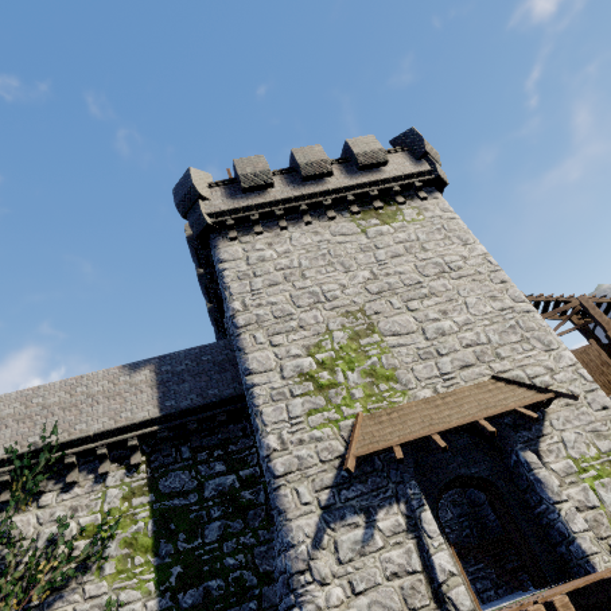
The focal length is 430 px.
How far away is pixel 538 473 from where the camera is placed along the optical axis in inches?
421

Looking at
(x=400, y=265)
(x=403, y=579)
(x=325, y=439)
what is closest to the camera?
(x=403, y=579)

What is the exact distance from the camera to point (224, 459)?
1419cm

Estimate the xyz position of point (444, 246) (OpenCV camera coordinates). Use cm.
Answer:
(521, -219, 1619)

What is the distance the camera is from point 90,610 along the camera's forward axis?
457 inches

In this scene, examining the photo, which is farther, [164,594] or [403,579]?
[164,594]

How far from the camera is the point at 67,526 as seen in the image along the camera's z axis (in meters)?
12.6

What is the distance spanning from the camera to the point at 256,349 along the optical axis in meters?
13.4

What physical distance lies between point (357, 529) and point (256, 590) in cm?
409

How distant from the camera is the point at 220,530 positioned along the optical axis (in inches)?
505

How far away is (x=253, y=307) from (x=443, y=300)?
6.38m

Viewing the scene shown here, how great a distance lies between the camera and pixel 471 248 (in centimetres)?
1612

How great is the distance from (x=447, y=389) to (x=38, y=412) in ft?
44.7

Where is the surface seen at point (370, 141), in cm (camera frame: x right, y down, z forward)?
(286, -718, 1902)

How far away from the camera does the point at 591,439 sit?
37.5ft

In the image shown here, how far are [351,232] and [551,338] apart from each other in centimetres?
775

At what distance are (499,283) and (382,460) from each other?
7.76 metres

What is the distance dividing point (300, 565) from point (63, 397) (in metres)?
10.4

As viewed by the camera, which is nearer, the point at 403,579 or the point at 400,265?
the point at 403,579

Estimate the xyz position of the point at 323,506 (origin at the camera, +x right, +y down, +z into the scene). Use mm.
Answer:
(444, 4899, 10439)

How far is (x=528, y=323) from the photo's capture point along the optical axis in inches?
546

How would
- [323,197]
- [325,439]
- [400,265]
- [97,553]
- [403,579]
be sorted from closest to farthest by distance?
[403,579]
[325,439]
[97,553]
[400,265]
[323,197]
